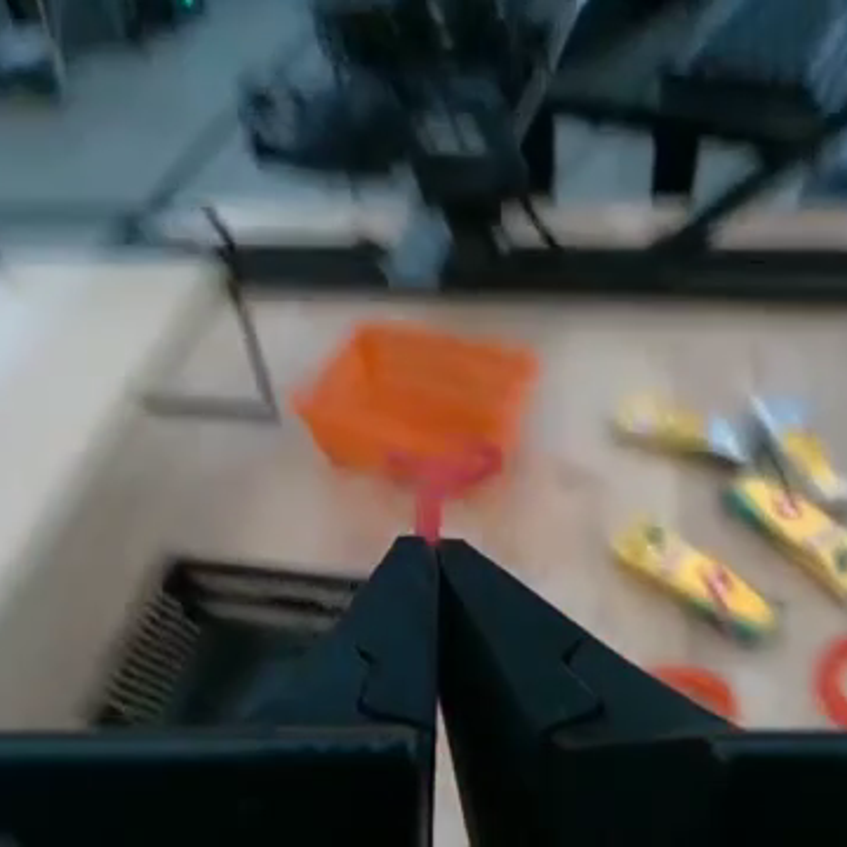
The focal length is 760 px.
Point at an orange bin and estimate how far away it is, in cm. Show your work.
Location: (415, 398)
Edge pixels: (316, 381), (518, 426)
Apparent size = sqrt((518 - 316)^2 + (426 - 381)^2) = 207 px
Real size ≈ 15.3 cm
Depth = focal length * real size / apparent size = 760 * 15.3 / 207 = 56.2 cm
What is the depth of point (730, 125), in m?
0.791
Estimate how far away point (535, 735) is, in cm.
6.2
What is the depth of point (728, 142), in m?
0.799
